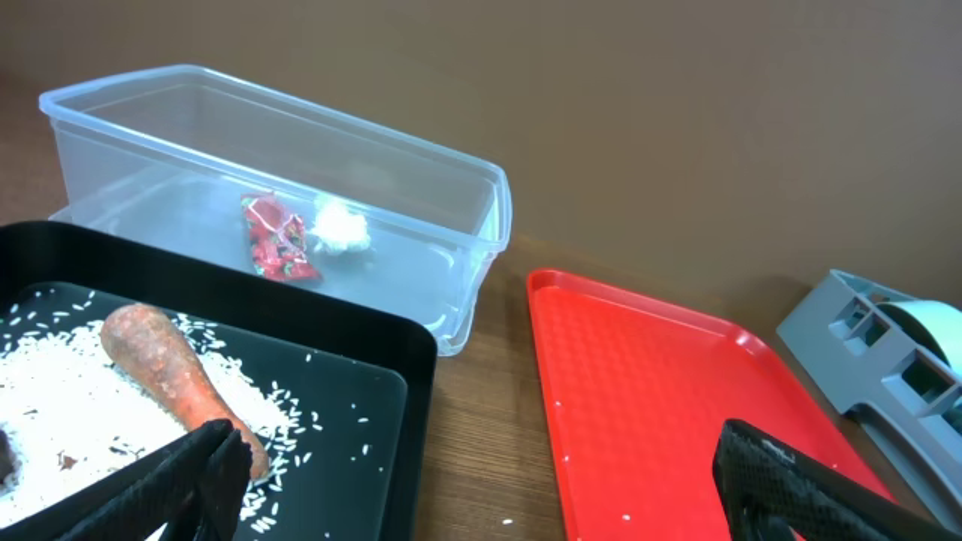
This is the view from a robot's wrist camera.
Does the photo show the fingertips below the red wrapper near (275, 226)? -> Yes.
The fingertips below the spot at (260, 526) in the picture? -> No.
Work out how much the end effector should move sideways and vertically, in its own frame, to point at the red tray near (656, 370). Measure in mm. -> The alignment correction needed for the red tray near (656, 370) in the gripper's frame is 163 mm right and 211 mm down.
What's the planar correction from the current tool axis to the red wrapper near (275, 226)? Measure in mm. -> It's 140 mm left and 45 mm down in the gripper's frame.
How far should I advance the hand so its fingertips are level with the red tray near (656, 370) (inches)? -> Roughly 11.8 in ahead of the tips.
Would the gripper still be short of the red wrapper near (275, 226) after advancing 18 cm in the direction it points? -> yes
